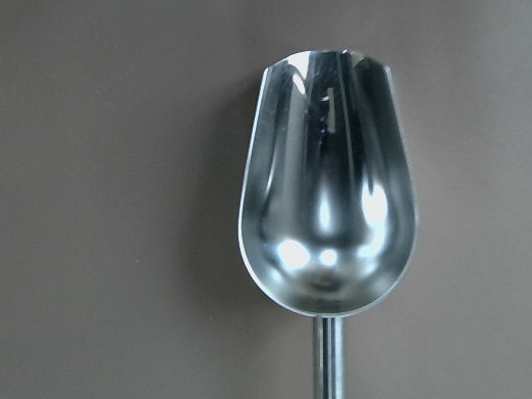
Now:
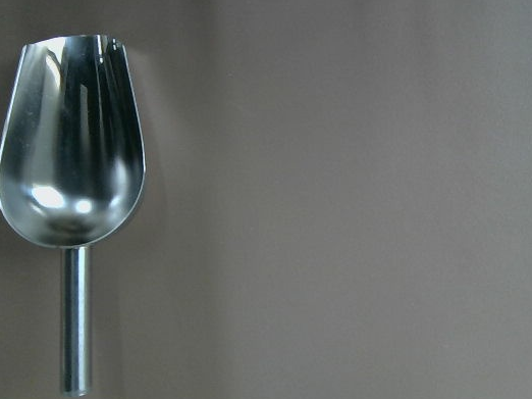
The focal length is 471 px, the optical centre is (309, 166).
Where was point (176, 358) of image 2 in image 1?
out of view
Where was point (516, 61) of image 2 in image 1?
out of view
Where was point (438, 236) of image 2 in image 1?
out of view
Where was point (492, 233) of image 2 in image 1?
out of view
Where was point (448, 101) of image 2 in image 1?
out of view
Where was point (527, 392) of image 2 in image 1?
out of view
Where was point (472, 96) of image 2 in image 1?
out of view
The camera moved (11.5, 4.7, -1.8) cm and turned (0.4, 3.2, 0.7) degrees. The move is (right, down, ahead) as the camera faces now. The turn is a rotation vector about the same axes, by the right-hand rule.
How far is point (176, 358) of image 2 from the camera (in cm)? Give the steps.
In image 1: out of view, so can't triangulate
Depth by eye ~ 35.1 cm
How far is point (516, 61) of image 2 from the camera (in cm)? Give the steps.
In image 1: out of view, so can't triangulate
Depth by eye ~ 33.9 cm
